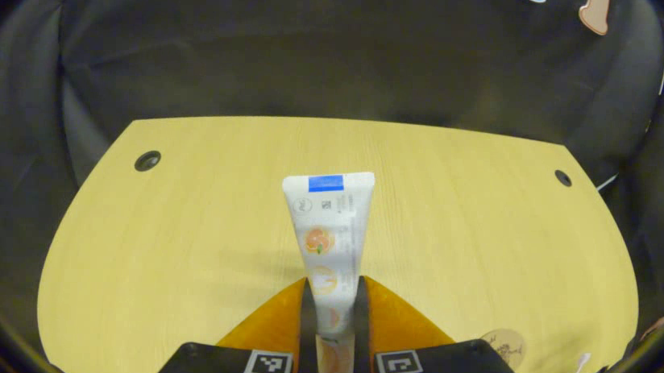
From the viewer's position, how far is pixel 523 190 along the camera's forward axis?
1.208 ft

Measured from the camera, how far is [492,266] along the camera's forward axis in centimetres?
27.0

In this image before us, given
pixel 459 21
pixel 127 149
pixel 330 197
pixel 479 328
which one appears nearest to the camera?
pixel 330 197

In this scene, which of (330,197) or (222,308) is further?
(222,308)

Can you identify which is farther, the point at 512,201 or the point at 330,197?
the point at 512,201

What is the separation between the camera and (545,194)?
363 mm

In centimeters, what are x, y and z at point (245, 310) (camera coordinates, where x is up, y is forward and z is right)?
(-14.6, 22.4, -8.9)

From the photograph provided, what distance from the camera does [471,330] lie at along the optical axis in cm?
21.2

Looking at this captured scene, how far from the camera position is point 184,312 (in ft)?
0.688

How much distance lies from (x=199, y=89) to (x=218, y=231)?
343 mm

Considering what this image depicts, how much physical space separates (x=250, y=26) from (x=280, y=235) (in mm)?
382

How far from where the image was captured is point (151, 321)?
0.627ft

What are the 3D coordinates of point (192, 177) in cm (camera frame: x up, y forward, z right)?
(1.3, 34.7, -21.1)

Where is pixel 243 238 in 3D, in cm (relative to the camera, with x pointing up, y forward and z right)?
(-7.1, 28.6, -10.5)

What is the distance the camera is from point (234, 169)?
365mm

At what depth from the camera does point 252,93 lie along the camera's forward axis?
17.38 inches

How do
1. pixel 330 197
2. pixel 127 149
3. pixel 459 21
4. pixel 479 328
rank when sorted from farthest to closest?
1. pixel 127 149
2. pixel 459 21
3. pixel 479 328
4. pixel 330 197

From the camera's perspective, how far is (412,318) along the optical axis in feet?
0.329

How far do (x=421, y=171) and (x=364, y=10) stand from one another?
1.013 ft

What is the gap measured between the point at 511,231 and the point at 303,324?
34.9cm

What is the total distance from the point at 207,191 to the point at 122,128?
0.459m

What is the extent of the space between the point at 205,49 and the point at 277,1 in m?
0.169

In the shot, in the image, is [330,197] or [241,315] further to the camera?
[241,315]
